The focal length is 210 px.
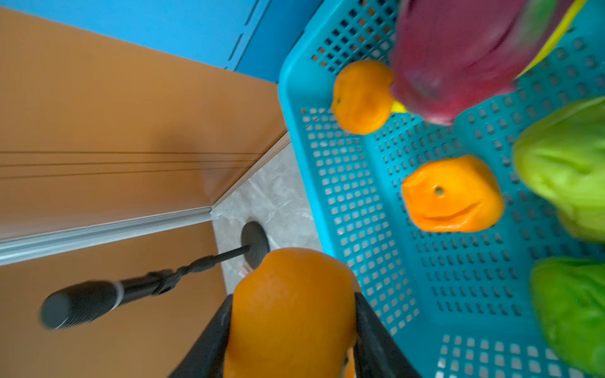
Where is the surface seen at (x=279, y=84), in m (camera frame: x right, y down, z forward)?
(-0.019, -0.110, 0.254)

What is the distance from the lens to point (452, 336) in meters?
0.218

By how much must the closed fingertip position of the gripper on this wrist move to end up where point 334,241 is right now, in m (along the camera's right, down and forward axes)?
(0.041, 0.005, 0.122)

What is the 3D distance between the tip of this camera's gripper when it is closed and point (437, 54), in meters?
0.159

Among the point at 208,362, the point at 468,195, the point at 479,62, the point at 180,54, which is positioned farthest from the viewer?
the point at 180,54

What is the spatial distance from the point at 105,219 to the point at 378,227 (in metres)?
0.694

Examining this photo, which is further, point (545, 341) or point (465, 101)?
point (545, 341)

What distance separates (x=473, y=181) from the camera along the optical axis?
0.555 ft

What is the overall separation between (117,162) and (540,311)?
52.9 cm

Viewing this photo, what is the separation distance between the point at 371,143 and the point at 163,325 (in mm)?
737

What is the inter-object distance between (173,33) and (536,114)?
32.4 centimetres

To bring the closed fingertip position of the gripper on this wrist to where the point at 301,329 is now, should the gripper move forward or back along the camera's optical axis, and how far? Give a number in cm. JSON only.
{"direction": "back", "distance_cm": 2.7}

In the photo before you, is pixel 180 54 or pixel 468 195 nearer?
pixel 468 195

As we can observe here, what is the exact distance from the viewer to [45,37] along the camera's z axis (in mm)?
172

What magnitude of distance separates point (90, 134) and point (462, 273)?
1.559 ft

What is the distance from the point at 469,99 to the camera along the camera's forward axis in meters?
0.140

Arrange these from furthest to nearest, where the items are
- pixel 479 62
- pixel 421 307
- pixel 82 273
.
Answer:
1. pixel 82 273
2. pixel 421 307
3. pixel 479 62

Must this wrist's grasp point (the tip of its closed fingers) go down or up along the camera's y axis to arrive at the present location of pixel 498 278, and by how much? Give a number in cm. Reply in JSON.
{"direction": "down", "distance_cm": 3.3}

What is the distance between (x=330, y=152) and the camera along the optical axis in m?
0.251

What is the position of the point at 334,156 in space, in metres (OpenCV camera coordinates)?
(0.046, -0.030, 0.252)

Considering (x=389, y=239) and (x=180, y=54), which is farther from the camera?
(x=389, y=239)

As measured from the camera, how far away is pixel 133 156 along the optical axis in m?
0.356

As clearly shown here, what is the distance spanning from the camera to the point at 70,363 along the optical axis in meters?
0.497

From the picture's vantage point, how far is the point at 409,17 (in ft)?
0.466

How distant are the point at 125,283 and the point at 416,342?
389 millimetres

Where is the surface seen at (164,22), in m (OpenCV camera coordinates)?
(-0.118, -0.135, 0.190)

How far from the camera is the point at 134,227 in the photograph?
0.647m
